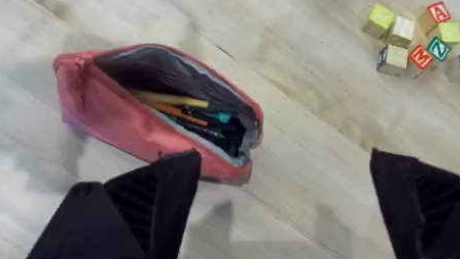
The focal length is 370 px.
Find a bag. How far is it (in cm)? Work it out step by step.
Position in the image: (117, 116)
Endpoints: (54, 70), (262, 138)
Span in the image = √((262 - 54)² + (138 - 70)²) = 219 px
Physical span ≈ 22.6 cm
Depth = focal length · physical span / span in the image = 370 · 22.6 / 219 = 38.2 cm
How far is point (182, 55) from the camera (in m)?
0.353
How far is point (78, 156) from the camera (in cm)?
42.3
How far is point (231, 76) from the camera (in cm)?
48.3
